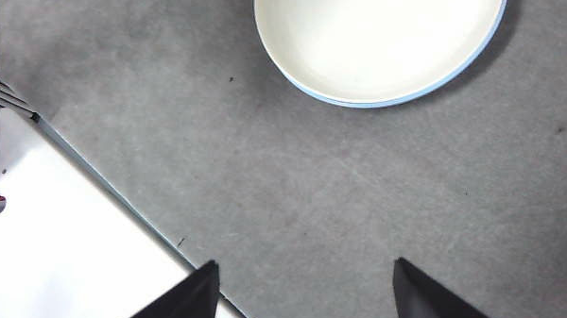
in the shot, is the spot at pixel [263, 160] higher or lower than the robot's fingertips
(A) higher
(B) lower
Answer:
A
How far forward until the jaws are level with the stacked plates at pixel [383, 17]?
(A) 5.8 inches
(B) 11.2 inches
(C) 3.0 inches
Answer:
B
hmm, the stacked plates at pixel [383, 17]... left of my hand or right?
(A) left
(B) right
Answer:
B
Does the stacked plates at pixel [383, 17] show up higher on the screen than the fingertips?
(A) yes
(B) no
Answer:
A
